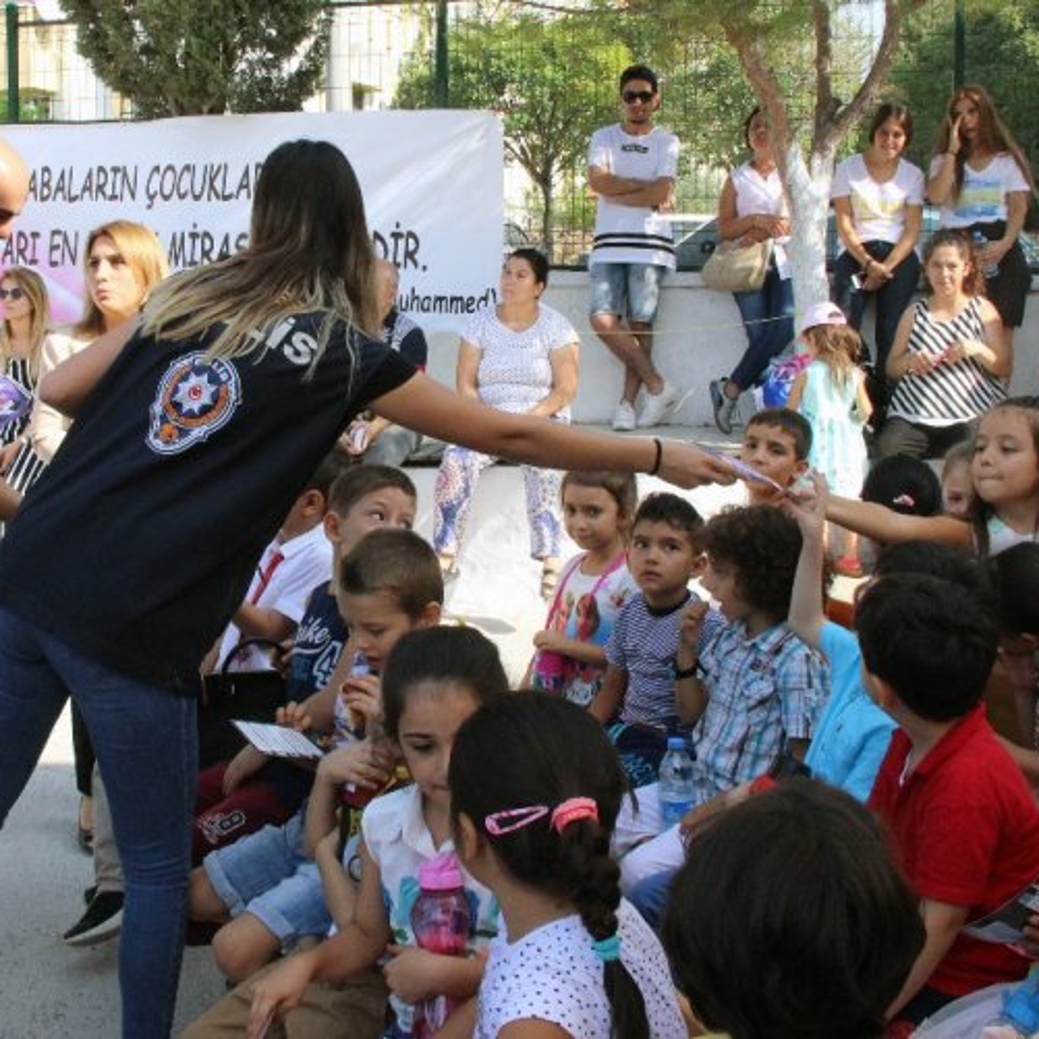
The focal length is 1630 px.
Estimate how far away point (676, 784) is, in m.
3.951
